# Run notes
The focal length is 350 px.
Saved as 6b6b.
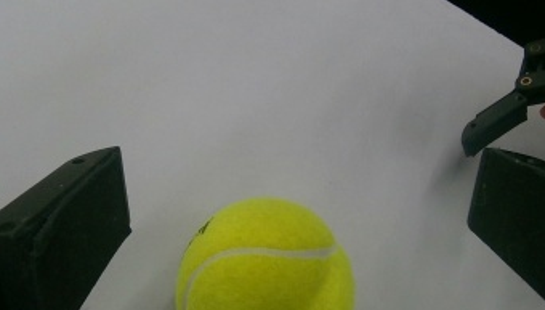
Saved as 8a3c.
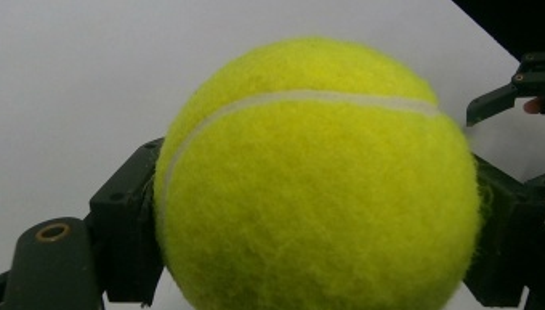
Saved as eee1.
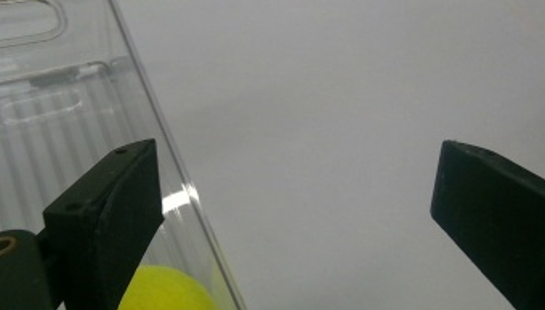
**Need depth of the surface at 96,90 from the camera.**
~22.2 centimeters

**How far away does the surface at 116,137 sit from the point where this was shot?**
~21.5 centimeters

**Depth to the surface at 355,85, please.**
~29.0 centimeters

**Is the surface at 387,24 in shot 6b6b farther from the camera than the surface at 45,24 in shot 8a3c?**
yes

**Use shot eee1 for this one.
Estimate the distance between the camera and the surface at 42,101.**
~20.9 centimeters

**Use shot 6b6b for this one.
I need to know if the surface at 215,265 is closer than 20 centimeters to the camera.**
yes

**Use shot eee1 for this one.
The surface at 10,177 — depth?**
~18.9 centimeters

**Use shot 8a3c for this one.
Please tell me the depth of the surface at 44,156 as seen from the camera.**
~20.7 centimeters

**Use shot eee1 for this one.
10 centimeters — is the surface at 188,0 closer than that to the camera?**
no

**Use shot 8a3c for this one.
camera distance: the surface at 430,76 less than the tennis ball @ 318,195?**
no

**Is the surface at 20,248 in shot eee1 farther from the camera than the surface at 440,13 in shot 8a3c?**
no

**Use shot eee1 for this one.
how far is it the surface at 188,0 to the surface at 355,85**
~15.1 centimeters

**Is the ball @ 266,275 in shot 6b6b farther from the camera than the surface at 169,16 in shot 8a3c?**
no

